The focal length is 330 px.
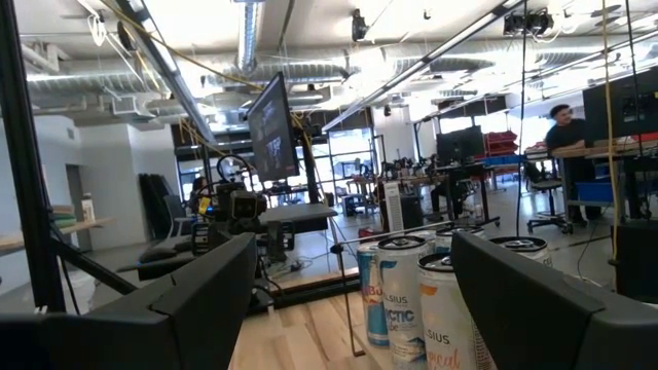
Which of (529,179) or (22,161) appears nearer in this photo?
(22,161)

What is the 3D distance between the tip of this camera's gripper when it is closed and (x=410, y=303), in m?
0.276

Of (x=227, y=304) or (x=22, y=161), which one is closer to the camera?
(x=227, y=304)

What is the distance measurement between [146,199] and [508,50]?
5.854 m

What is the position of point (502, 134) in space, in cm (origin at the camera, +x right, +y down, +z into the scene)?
(256.4, -78.2, 482.3)

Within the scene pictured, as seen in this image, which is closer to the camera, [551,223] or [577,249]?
[577,249]

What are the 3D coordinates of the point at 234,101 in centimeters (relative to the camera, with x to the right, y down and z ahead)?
(-137.4, -129.3, 496.2)

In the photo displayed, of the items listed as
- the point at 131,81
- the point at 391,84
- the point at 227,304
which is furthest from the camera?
the point at 391,84

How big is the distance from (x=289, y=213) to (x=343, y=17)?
3.172 m

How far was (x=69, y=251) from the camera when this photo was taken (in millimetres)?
645

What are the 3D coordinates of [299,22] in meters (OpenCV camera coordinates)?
(-0.306, -1.873, 3.740)

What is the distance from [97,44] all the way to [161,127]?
1776mm

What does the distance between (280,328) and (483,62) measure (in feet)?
17.263

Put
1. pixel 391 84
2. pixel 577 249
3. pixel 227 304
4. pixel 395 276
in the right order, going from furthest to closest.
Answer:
pixel 391 84 → pixel 577 249 → pixel 395 276 → pixel 227 304

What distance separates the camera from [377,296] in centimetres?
43.9

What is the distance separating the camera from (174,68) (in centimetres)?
369.2

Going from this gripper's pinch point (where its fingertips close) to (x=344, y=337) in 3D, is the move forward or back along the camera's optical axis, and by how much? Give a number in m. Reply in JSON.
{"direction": "forward", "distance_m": 0.473}

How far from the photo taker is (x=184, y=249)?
47.76 inches

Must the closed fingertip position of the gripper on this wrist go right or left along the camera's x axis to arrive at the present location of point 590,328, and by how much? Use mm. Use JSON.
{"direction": "right", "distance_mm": 35}

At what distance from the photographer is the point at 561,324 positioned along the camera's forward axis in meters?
0.063

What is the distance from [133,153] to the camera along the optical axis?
5110mm

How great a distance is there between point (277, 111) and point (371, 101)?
13.788 ft

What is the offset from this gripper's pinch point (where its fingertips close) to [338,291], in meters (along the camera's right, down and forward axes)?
(0.018, 0.230, 0.685)

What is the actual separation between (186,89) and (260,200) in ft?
12.871

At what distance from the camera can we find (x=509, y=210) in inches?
190.92

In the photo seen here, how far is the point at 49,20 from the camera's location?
320.6 centimetres

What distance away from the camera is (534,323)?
0.070m
